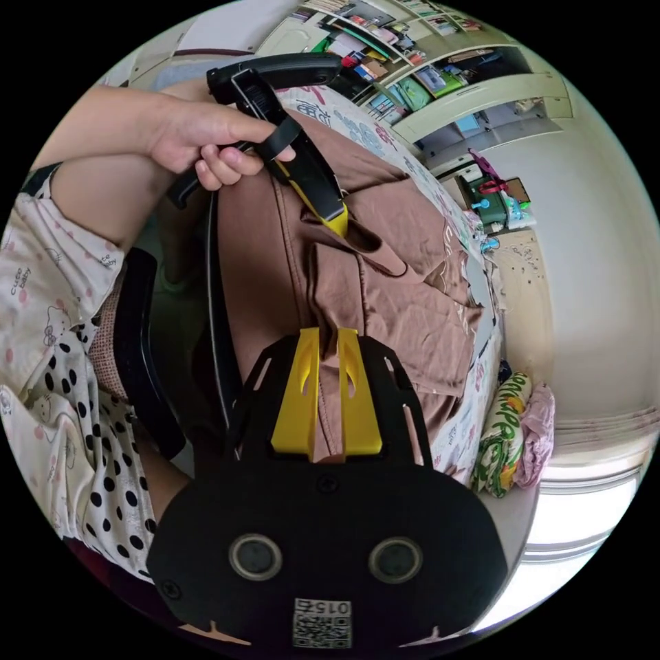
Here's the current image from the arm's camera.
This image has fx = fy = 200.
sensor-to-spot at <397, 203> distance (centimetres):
33
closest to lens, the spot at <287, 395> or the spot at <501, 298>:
spot at <287, 395>
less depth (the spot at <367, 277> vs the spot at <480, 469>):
spot at <367, 277>
